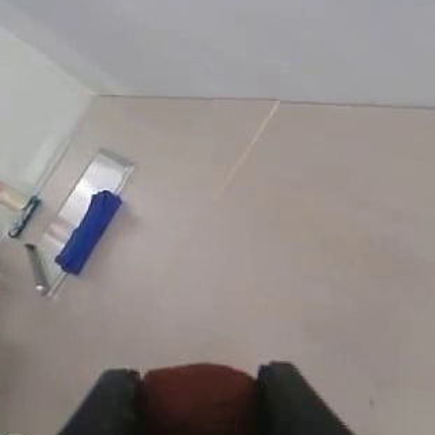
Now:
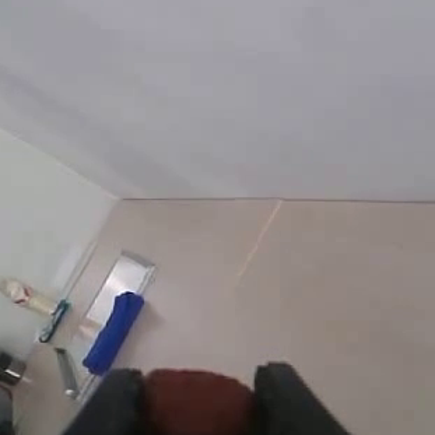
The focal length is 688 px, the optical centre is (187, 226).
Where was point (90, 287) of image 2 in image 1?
[63, 184]
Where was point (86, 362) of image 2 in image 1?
[57, 260]
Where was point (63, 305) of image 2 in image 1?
[34, 201]
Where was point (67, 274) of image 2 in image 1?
[40, 170]
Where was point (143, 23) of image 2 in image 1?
out of view
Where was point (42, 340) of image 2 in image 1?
[11, 235]
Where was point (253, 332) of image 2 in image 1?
[241, 239]
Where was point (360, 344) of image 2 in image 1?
[361, 257]
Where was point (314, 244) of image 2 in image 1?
[313, 150]
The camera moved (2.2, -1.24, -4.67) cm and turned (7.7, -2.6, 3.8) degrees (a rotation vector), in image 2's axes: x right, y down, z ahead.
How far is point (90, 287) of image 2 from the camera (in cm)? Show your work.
In image 1: (63, 184)
Lens distortion: small
Corrected for the turn = (63, 184) rotated by (-7.7, 2.6, -3.8) degrees = (95, 284)
Disparity in x = 95 − 90 = 5 px, too small to triangulate
Depth by eye ≈ 181.8 cm
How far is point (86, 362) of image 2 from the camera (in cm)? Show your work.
In image 1: (57, 260)
Lens distortion: small
Corrected for the turn = (57, 260) rotated by (-7.7, 2.6, -3.8) degrees = (93, 361)
Disparity in x = 93 − 86 = 7 px, too small to triangulate
Depth by eye ≈ 129.6 cm
